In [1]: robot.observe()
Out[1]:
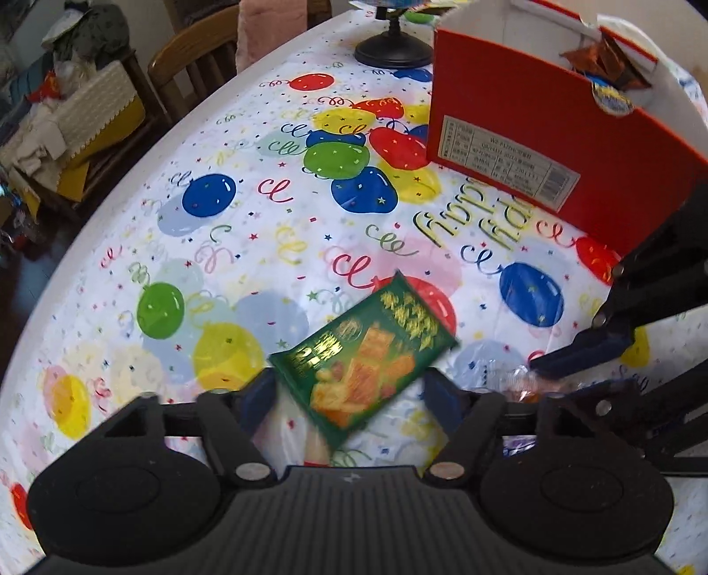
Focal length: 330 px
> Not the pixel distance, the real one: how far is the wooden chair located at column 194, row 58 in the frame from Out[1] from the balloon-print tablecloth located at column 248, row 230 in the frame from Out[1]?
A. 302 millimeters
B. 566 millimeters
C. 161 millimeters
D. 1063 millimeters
B.
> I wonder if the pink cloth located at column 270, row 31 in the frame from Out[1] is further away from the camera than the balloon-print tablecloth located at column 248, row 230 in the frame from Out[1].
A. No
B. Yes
B.
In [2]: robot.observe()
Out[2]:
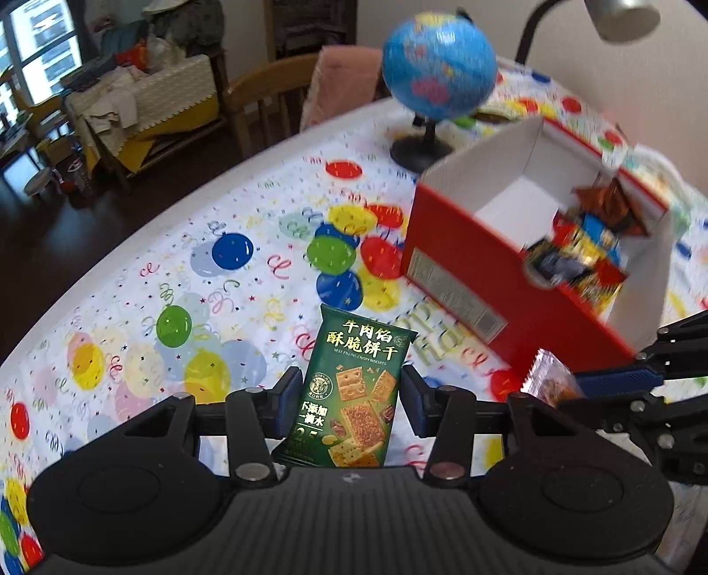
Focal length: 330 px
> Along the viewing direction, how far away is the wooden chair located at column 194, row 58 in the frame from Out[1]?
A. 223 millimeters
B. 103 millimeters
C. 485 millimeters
C.
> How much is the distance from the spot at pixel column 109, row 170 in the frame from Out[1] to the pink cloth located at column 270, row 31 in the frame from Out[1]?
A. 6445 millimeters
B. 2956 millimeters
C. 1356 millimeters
C.
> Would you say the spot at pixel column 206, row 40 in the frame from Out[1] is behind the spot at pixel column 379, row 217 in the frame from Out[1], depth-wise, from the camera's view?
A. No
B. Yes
B.
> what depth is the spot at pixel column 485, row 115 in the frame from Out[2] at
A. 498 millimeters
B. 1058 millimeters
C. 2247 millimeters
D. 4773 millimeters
A.
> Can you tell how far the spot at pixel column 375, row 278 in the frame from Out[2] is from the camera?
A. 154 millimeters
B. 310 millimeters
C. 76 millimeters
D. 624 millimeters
B.
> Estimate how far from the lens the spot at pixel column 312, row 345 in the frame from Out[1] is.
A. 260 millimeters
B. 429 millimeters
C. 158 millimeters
C.
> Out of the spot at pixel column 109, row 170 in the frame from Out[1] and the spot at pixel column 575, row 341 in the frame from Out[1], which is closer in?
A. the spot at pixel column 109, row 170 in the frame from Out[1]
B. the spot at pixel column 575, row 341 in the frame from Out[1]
B.
